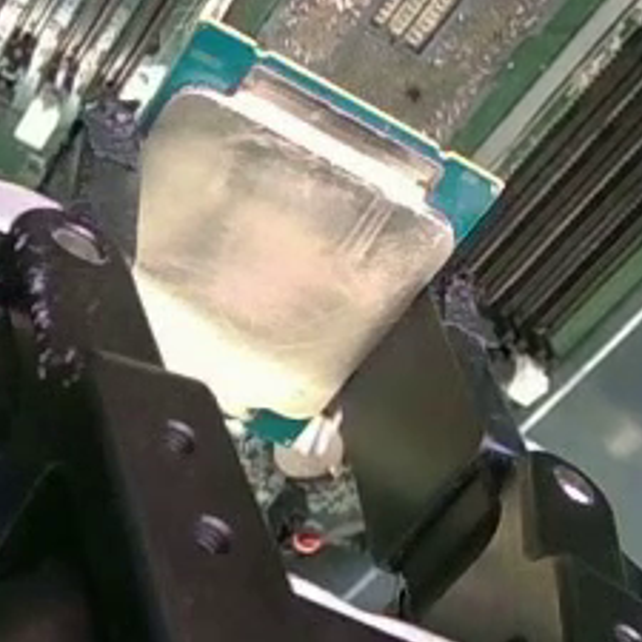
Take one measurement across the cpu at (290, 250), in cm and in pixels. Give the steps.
Actual span ≈ 4.1 cm
Edges: (138, 159), (397, 315)
Apparent span = √((397 - 138)² + (315 - 159)²) = 302 px
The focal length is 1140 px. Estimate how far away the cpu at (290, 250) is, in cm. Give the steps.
Depth = focal length × actual span / apparent span = 1140 × 4.1 / 302 = 15.5 cm
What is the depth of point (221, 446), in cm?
8.8
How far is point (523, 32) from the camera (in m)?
0.241
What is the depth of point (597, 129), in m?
0.253
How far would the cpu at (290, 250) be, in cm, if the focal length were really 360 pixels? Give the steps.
Depth = focal length × actual span / apparent span = 360 × 4.1 / 302 = 4.9 cm
